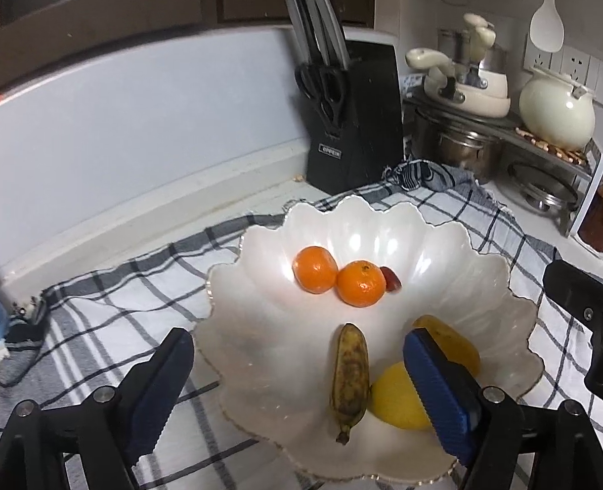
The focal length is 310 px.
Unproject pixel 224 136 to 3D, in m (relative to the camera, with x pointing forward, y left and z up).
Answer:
(0.410, 0.108, 0.153)

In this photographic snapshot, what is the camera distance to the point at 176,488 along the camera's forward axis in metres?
0.17

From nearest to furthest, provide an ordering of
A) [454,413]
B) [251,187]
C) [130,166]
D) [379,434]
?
[454,413], [379,434], [130,166], [251,187]

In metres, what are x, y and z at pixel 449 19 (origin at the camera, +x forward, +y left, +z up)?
(0.474, -0.314, 0.477)

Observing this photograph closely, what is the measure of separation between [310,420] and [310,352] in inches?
2.67

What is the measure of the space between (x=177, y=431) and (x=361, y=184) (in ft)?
1.34

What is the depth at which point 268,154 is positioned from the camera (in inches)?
18.57

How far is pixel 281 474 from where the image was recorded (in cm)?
18.6

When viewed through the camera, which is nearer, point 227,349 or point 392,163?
point 227,349

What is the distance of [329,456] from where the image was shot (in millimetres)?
162

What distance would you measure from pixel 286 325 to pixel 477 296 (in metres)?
0.19

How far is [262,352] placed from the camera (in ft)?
0.84

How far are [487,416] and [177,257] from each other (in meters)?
0.36

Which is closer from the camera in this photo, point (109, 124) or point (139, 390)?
point (139, 390)

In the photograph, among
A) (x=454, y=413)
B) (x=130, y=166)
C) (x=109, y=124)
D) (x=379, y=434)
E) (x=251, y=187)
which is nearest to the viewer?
(x=454, y=413)

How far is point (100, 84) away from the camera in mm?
261

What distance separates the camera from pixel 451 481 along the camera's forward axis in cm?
17.0

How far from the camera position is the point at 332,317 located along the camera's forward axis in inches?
11.57

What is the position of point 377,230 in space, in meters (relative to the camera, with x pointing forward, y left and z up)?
(0.337, -0.083, 0.016)

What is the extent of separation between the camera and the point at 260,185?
1.558ft

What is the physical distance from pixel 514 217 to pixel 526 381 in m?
0.36

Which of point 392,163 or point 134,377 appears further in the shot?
point 392,163

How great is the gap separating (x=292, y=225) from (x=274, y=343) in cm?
12.2
